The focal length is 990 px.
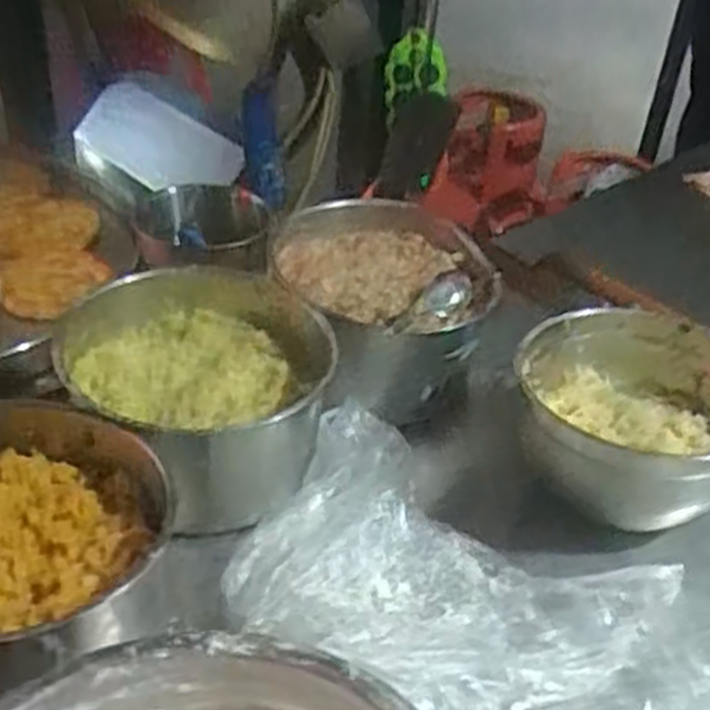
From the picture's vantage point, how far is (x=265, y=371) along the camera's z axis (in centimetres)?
81.5

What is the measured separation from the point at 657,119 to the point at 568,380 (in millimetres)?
1868

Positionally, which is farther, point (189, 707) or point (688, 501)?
point (688, 501)

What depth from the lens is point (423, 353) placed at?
840mm

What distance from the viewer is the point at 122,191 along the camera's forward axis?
128.6 centimetres

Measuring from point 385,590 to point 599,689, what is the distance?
166 millimetres

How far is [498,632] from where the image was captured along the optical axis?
0.698 m

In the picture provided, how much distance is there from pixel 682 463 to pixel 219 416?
1.150ft

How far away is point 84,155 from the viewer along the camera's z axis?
4.218 feet

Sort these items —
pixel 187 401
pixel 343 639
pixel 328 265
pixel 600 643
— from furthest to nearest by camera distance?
1. pixel 328 265
2. pixel 187 401
3. pixel 600 643
4. pixel 343 639

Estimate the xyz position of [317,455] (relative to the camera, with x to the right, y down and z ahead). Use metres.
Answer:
(-0.030, 0.080, 0.780)

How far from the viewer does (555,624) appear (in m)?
0.708

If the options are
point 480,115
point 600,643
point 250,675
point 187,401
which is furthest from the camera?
point 480,115

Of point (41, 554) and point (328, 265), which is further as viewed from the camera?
point (328, 265)

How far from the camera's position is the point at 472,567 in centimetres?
75.2

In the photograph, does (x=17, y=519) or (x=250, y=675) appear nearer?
(x=250, y=675)

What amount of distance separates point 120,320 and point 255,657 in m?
0.400

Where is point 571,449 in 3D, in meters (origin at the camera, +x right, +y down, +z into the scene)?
(0.164, 0.072, 0.740)

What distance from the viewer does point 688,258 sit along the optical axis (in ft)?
4.266

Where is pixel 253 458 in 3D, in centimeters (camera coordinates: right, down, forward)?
(-7.4, 7.6, 72.3)

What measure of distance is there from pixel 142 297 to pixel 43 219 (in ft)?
1.268

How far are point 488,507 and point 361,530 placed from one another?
0.414 ft

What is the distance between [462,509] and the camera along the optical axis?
793 mm
